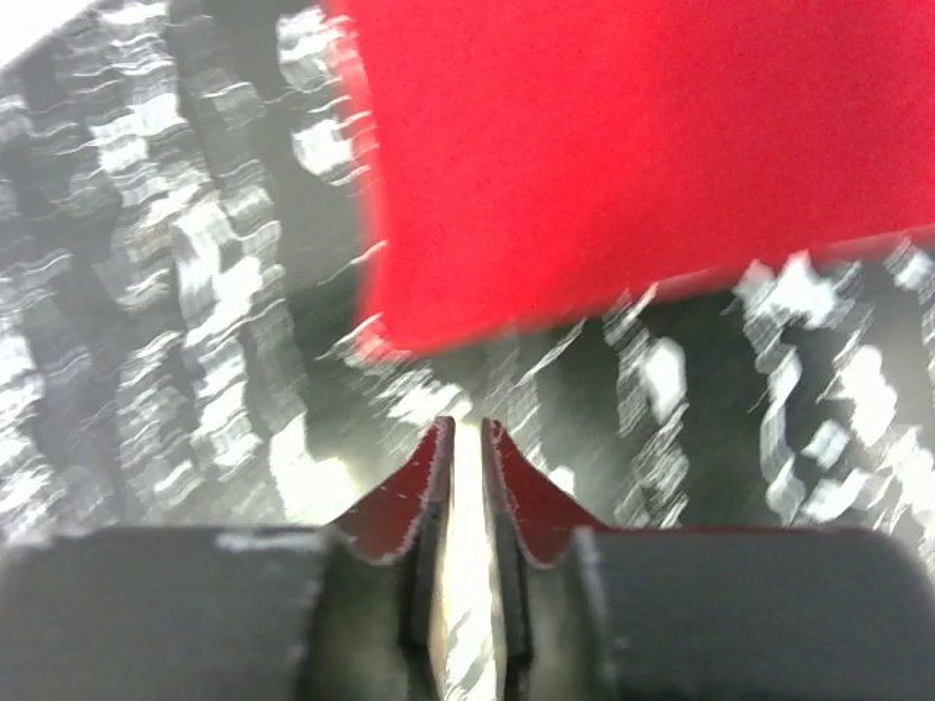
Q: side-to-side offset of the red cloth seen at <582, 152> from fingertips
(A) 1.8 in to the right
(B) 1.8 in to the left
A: A
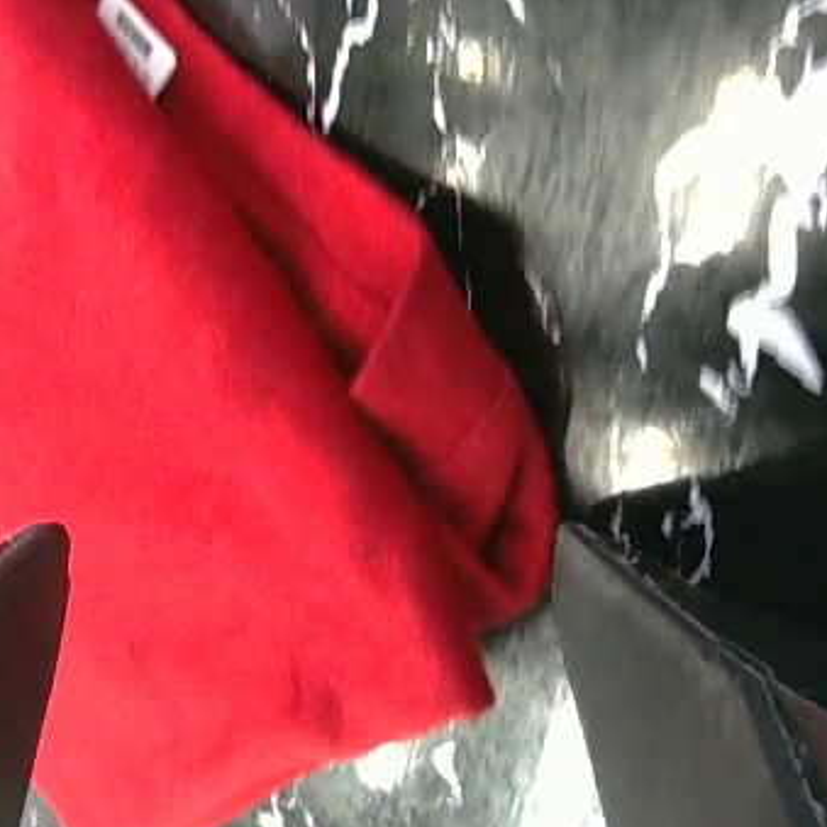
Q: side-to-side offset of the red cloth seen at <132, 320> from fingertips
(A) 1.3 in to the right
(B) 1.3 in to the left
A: B
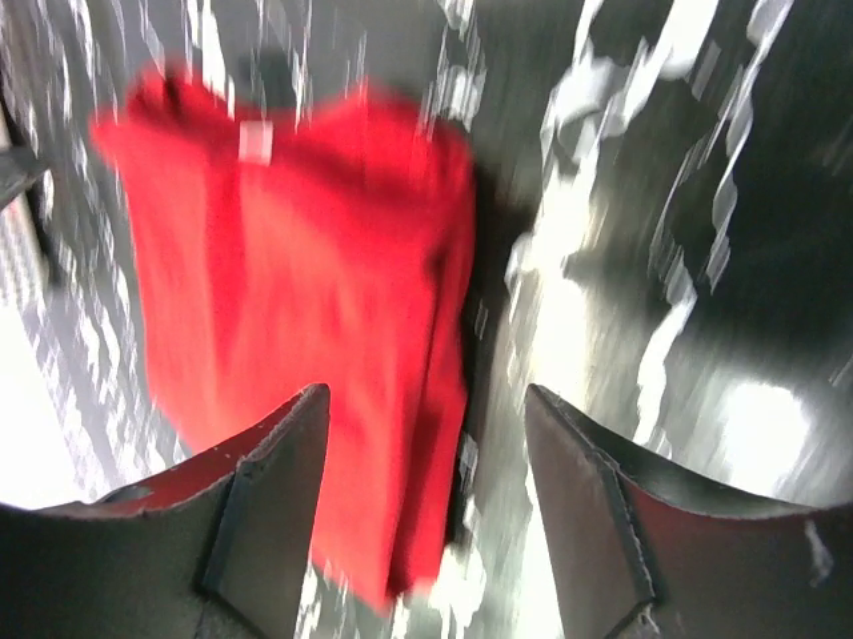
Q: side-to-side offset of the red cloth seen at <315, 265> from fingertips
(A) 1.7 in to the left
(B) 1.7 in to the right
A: A
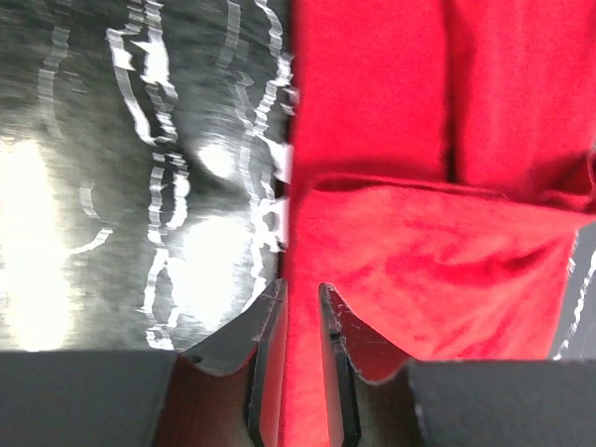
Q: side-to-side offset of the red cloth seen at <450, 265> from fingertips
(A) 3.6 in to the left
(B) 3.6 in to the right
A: B
